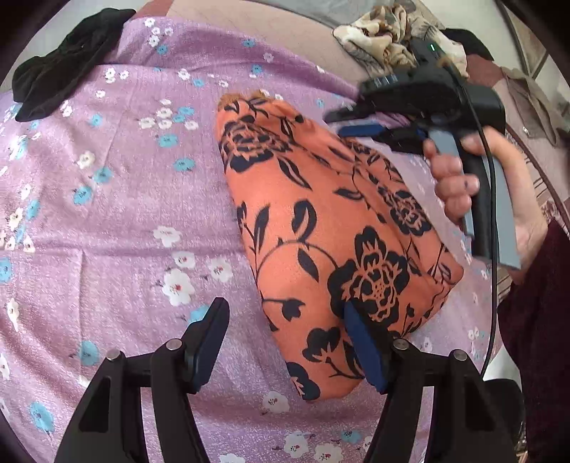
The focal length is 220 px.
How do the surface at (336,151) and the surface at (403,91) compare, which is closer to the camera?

the surface at (403,91)

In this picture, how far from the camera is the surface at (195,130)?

0.226 m

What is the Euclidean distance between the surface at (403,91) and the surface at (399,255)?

0.126 m

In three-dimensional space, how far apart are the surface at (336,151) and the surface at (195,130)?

0.171 m

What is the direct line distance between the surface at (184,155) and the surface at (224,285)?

0.148 m

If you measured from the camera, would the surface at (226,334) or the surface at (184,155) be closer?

the surface at (226,334)

